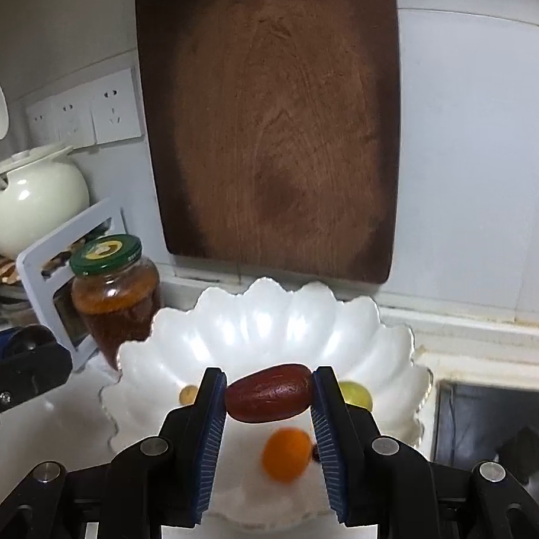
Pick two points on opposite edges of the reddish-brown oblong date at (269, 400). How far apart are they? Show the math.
Physical size ≈ 1.8 cm
Endpoints: (265, 368), (273, 421)
Apparent size = sqrt((273 - 265)^2 + (421 - 368)^2) = 54 px
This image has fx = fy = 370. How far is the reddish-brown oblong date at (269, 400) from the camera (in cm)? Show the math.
Distance from the camera = focal length * physical size / apparent size = 370 * 1.8 / 54 = 12.3 cm
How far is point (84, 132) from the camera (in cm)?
43.2
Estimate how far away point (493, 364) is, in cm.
35.4
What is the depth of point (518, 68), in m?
0.225
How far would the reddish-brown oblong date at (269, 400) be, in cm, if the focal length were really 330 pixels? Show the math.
Distance from the camera = focal length * physical size / apparent size = 330 * 1.8 / 54 = 11.0 cm
